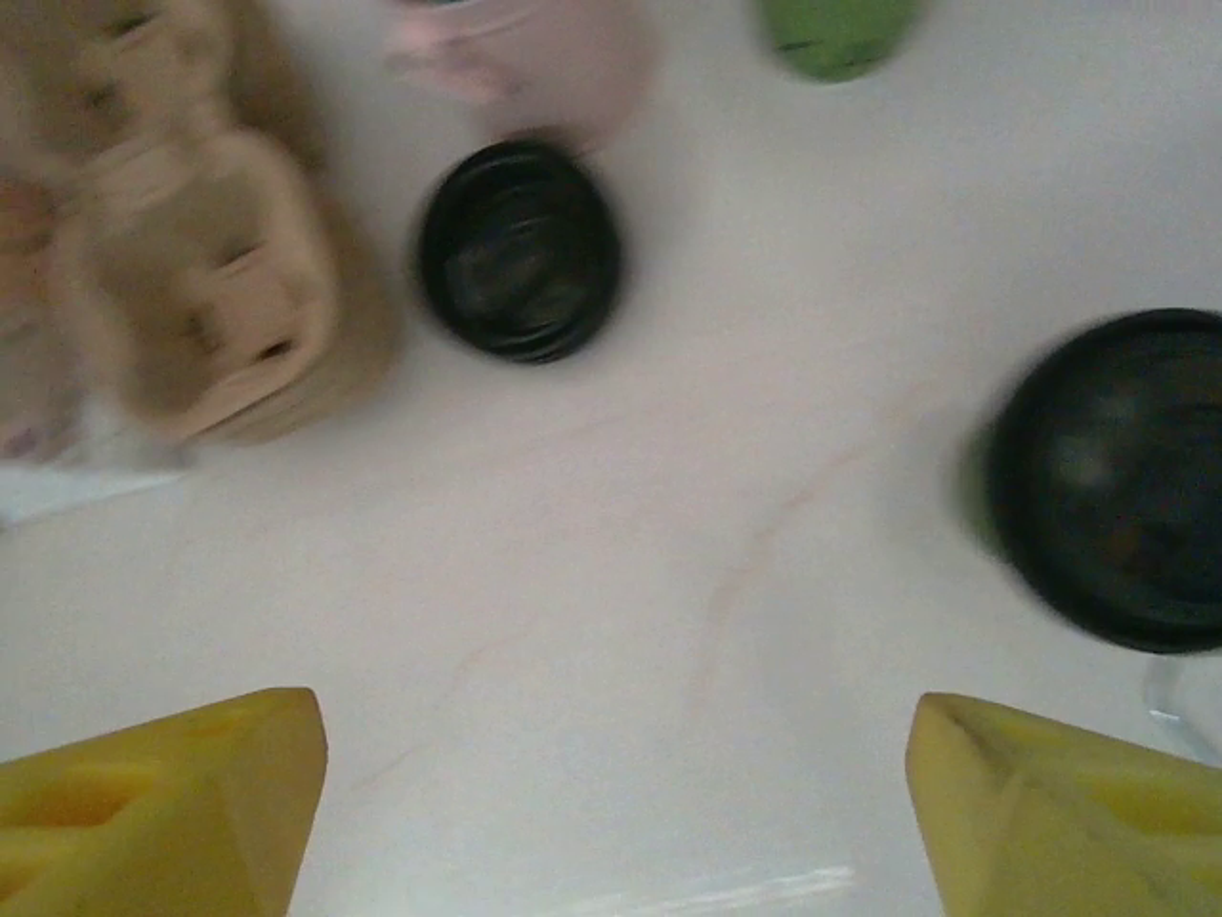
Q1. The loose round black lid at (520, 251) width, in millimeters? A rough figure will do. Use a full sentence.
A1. The real width of the loose round black lid at (520, 251) is roughly 84 millimeters.

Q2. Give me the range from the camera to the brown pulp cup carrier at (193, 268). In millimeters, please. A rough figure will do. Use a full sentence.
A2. In this image, the depth of the brown pulp cup carrier at (193, 268) is roughly 313 millimeters.

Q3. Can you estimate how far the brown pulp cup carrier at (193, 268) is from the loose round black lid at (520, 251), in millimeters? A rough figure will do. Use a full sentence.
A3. The real-world distance between the loose round black lid at (520, 251) and the brown pulp cup carrier at (193, 268) is approximately 137 millimeters.

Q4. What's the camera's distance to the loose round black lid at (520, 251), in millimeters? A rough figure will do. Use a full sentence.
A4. In this image, the depth of the loose round black lid at (520, 251) is roughly 324 millimeters.

